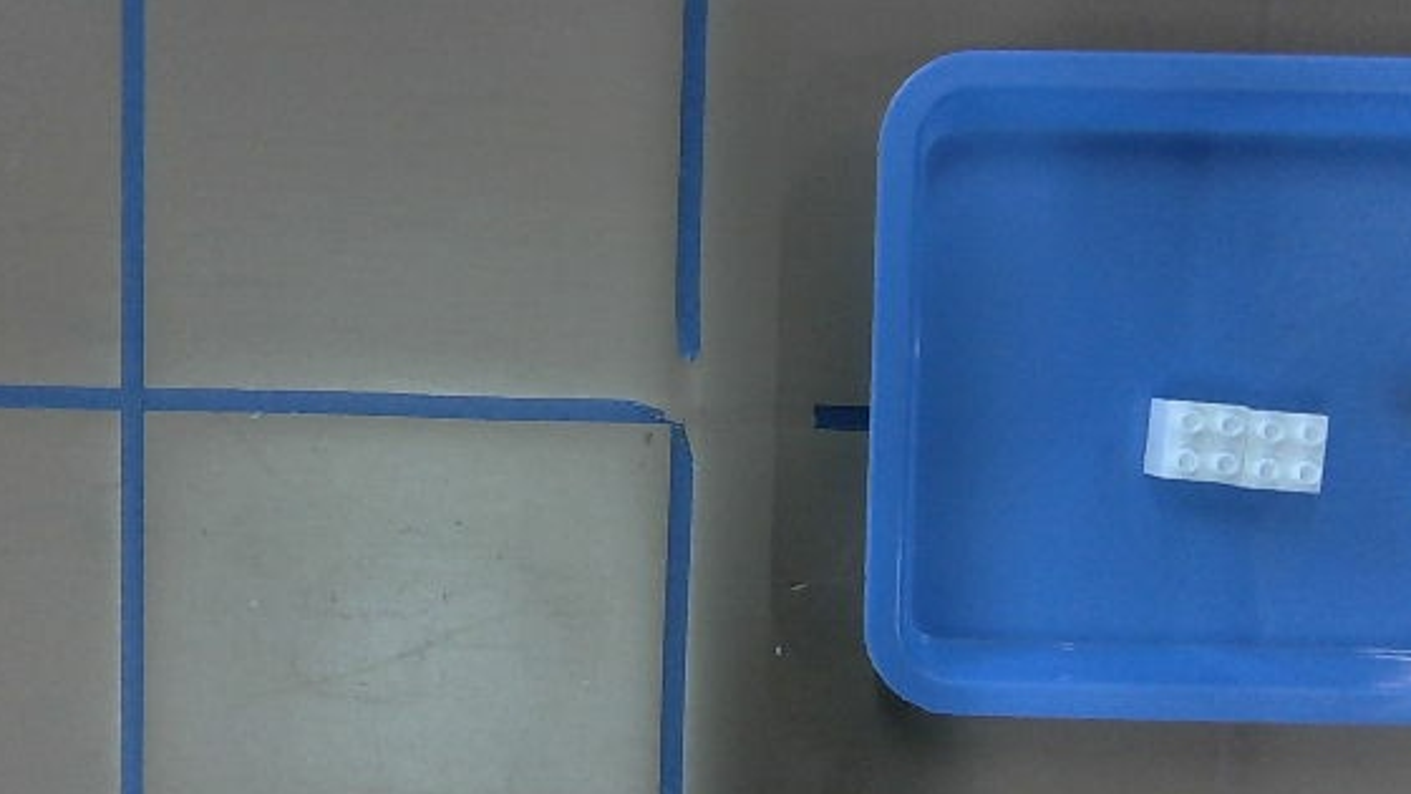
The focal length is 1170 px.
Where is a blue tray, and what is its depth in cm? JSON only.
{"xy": [1114, 230], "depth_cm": 49.3}
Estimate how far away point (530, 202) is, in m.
0.502
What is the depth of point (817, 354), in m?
0.502
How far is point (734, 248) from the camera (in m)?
0.500
